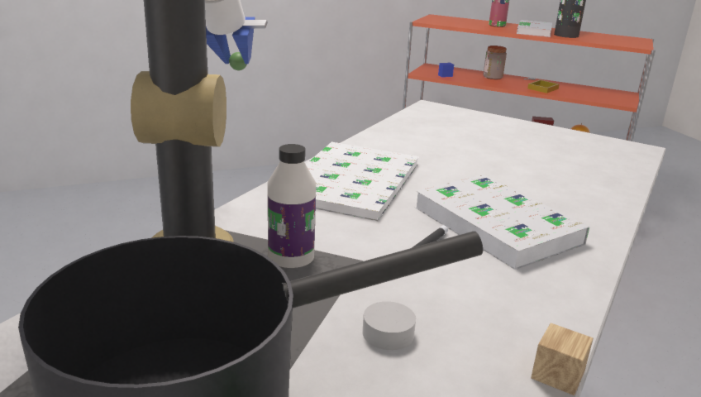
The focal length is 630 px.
**Question:** In the actual world, the book seen at (359,179) is how far from the cylinder seen at (388,325)?
**Answer:** 38.1 centimetres

**Question:** Is the cylinder seen at (388,325) less than 40 centimetres away from where the picture was taken?
**Answer:** no

**Question:** Compare the depth of the bottle seen at (291,209) and the ball seen at (236,61); which is closer to the camera?
**Answer:** the bottle

**Question:** Which is nearer to the camera, would you say: the book seen at (359,179) or the spot at pixel (63,389)?
**Answer:** the spot at pixel (63,389)

**Question:** Report the depth value at the spot at pixel (330,257).
**Answer:** 77.8 centimetres

